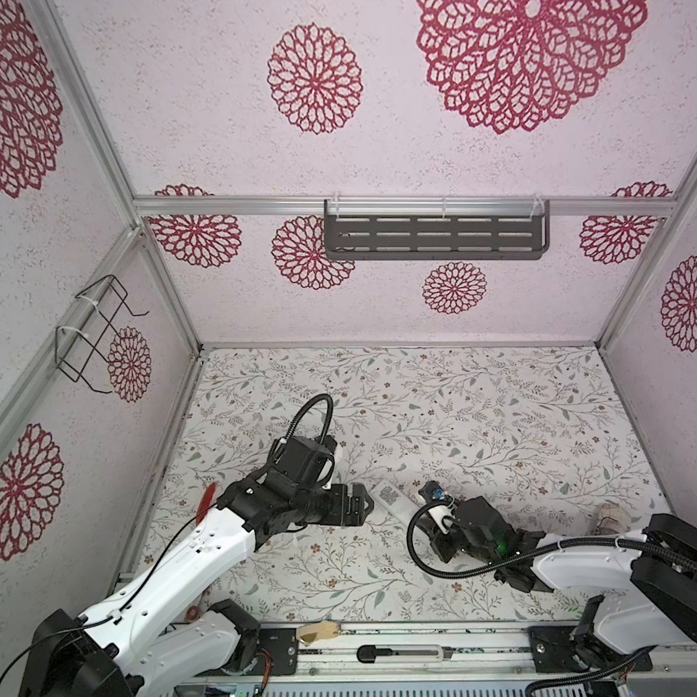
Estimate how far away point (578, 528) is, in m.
0.899
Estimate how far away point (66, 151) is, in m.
0.767
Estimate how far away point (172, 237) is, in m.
1.015
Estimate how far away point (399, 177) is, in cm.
91.8
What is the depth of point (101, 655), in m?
0.395
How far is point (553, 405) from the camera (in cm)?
110.5
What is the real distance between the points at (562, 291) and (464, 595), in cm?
80.1
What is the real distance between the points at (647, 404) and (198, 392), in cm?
116.1
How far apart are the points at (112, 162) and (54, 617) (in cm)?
83.2
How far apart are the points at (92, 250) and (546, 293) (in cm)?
105.5
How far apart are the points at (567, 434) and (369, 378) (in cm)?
51.6
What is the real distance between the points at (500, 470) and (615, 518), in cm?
24.5
